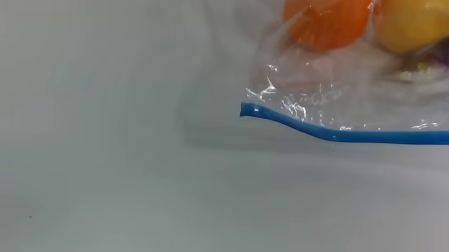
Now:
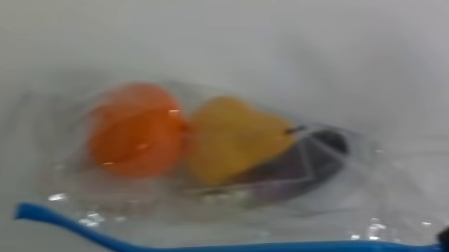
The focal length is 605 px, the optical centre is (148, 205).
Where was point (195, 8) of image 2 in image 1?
out of view
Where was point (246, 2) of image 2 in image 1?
out of view
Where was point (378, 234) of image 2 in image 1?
out of view
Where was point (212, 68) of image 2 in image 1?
out of view
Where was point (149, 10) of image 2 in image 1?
out of view
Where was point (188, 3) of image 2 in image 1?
out of view
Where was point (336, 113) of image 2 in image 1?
out of view
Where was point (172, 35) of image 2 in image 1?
out of view
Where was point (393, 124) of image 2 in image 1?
out of view
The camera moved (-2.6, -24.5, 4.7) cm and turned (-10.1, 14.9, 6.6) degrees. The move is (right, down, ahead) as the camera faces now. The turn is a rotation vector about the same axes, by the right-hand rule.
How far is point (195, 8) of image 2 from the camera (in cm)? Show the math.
Same point in image 1: out of view, so can't triangulate
Depth by eye ≈ 55.3 cm
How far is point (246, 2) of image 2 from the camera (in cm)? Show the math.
Same point in image 1: out of view, so can't triangulate
Depth by eye ≈ 57.1 cm
